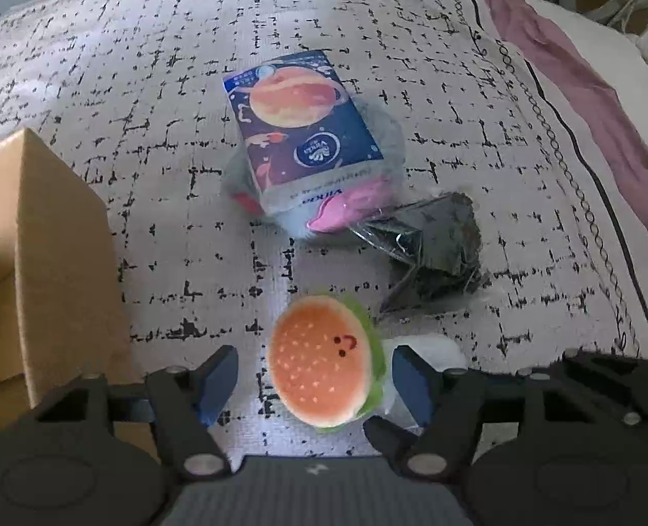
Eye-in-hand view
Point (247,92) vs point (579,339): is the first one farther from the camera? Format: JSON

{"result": false}

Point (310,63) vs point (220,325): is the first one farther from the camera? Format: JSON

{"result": false}

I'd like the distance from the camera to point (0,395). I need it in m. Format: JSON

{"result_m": 0.161}

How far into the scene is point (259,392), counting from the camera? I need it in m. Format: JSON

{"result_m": 0.182}

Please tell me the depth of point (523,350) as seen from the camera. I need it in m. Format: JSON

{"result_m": 0.206}

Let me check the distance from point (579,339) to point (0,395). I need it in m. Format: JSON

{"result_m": 0.379}

